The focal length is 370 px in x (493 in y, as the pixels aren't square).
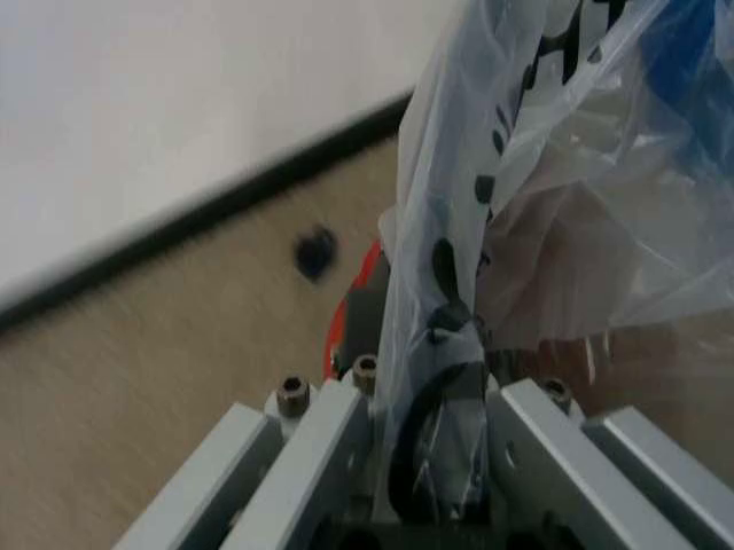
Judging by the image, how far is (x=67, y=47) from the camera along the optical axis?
277 mm

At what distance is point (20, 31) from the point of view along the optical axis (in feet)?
0.859

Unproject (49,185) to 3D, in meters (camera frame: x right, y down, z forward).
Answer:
(-0.274, -0.060, 0.320)

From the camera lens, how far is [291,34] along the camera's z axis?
0.345m

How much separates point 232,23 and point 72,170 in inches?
6.71

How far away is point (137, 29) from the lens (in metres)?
0.290

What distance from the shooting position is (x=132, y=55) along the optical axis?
29.8cm

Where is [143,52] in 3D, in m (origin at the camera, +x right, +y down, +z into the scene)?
(-0.180, -0.138, 0.300)

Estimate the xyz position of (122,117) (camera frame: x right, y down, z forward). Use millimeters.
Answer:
(-209, -103, 318)

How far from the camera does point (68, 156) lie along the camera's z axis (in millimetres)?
315

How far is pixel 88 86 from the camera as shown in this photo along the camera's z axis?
11.65 inches

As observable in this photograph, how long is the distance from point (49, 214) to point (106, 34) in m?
0.139

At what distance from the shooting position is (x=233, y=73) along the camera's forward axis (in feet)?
1.117

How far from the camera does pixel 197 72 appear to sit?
0.326m
